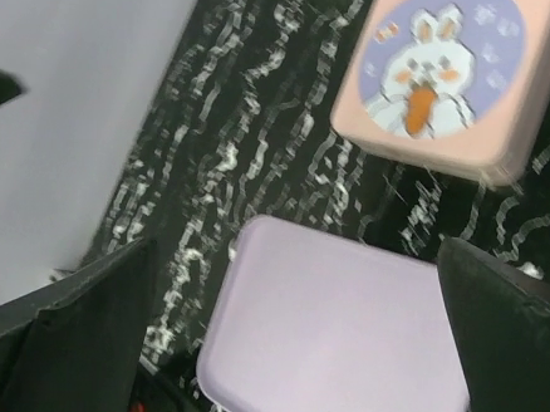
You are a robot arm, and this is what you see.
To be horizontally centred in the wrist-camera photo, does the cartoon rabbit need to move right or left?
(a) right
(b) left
b
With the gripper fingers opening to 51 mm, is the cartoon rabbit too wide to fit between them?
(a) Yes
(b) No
a
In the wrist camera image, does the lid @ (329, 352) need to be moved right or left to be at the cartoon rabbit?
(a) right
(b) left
a
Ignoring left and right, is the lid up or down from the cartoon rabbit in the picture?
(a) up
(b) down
b
